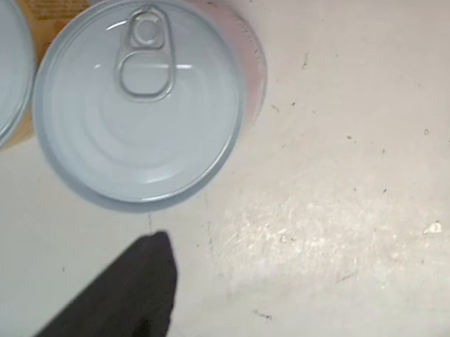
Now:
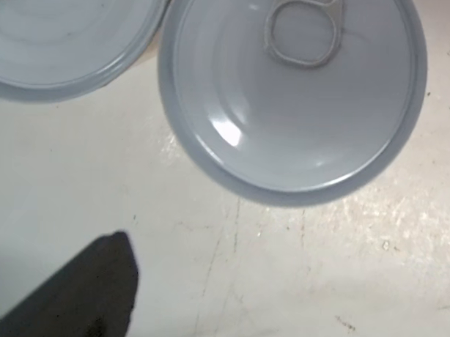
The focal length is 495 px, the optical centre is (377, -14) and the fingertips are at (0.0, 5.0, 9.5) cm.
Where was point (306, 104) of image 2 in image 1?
[158, 127]
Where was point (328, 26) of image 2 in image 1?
[163, 64]
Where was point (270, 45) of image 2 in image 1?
[121, 90]
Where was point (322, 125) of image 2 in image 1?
[174, 140]
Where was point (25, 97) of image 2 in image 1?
out of view
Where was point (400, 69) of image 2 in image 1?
[226, 82]
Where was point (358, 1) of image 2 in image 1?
[183, 40]
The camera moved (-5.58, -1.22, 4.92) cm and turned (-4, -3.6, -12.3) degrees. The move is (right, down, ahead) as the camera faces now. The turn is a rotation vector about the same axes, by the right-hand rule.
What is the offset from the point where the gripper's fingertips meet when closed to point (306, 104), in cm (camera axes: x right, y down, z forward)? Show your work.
Same point in image 1: (158, 127)
Lens distortion: small
With the camera's turn undone = (158, 127) rotated by (4, 3.6, 12.3) degrees = (177, 43)
Disparity in x = 177 - 306 = -129 px
Pixels from centre = 177 - 377 = -200 px
Depth = (focal length * move right - pixels from centre * move ahead) / disparity = (495 * (-5.58) - (-200) * 4.92) / (-129) = (-2762.1 - (-984)) / (-129) = -1778.1 / (-129) = 13.8 cm
Right of the camera: about -2.0 cm
Down from the camera: about 3.1 cm
From the fingertips = (right, down, depth) - fingertips = (-2.0, 3.1, 13.8) - (0.0, 5.0, 9.5) = (-2.0, -1.9, 4.3) cm
Between the fingers? no
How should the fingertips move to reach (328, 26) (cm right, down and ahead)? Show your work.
Same point in image 1: (163, 64)
Lens distortion: small
With the camera's turn undone = (163, 64) rotated by (4, 3.6, 12.3) degrees = (192, -15)
Disparity in x = 192 - 328 = -136 px
Pixels from centre = 192 - 377 = -185 px
Depth = (focal length * move right - pixels from centre * move ahead) / disparity = (495 * (-5.58) - (-185) * 4.92) / (-136) = (-2762.1 - (-910.2)) / (-136) = -1851.9 / (-136) = 13.6 cm
Right of the camera = (x - centre x) * depth / focal length = (328 - 377) * 13.6 / 495 = -1.3 cm
Down from the camera = (y - centre y) * depth / focal length = (26 - (-14)) * 13.6 / 495 = 1.1 cm
From the fingertips = (right, down, depth) - fingertips = (-1.3, 1.1, 13.6) - (0.0, 5.0, 9.5) = (-1.3, -3.9, 4.1) cm
Between the fingers? no
